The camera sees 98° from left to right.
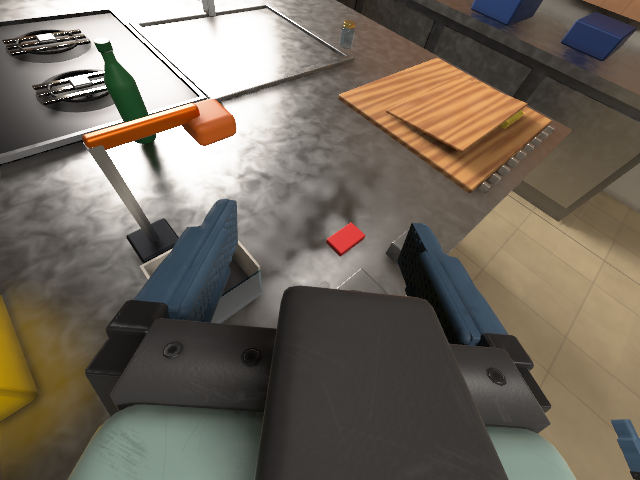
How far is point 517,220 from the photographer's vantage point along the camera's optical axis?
2268 mm

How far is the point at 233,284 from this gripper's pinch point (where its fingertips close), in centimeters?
56.4

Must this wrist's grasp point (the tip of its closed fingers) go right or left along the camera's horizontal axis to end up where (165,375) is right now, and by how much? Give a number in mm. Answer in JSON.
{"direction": "left", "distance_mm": 34}

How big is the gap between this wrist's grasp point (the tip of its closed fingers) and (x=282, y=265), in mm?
580

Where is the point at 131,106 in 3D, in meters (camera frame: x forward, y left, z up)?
(0.798, 0.540, 0.382)

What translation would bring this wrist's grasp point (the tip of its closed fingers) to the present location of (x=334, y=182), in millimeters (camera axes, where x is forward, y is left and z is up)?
(762, -46, 186)

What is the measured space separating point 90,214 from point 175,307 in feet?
2.822

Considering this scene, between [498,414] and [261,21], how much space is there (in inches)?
77.68

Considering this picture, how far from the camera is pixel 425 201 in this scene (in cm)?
92.8

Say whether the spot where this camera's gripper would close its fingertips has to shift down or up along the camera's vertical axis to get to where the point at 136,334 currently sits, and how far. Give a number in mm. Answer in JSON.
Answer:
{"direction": "down", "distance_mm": 30}

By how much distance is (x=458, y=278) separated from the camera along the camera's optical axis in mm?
117

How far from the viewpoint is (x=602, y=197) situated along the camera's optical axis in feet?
8.499

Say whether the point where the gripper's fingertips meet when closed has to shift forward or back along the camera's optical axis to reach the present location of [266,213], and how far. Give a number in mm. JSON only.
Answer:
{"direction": "forward", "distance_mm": 654}

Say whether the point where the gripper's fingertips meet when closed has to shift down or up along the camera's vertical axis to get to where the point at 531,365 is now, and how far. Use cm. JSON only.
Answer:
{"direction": "down", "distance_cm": 4.3}

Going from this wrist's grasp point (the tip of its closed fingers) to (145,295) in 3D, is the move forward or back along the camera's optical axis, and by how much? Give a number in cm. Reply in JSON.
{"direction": "back", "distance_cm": 7.1}

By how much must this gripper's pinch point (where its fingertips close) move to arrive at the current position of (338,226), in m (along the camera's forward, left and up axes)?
(0.663, -0.053, 0.036)

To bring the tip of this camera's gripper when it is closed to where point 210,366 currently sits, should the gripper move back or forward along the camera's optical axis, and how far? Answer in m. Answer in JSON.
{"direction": "back", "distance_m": 0.096}

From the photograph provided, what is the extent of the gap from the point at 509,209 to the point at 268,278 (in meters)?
2.389

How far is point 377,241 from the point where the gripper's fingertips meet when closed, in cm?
67.2

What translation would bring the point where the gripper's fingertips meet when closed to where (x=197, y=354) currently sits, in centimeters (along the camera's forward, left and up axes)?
(-9.5, 3.0, -3.0)
